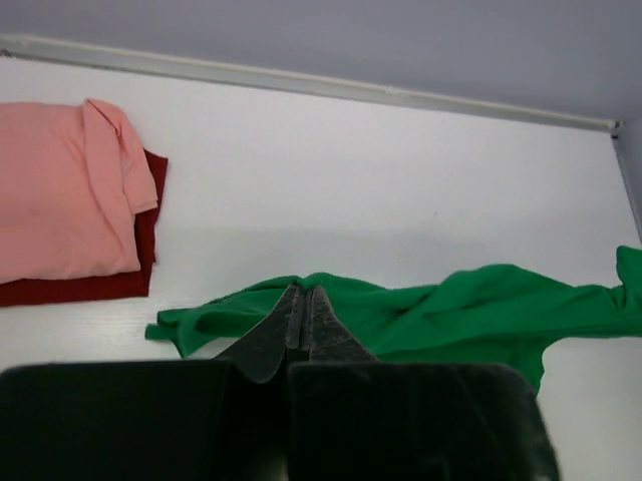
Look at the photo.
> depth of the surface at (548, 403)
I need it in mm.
about 596 millimeters
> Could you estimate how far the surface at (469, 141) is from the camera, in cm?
about 68.9 centimeters
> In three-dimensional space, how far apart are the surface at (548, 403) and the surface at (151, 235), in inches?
about 24.5 inches
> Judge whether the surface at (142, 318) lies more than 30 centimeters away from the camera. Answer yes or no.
yes
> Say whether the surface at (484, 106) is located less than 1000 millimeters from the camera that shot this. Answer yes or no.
yes
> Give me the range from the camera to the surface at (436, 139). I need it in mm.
about 669 millimeters
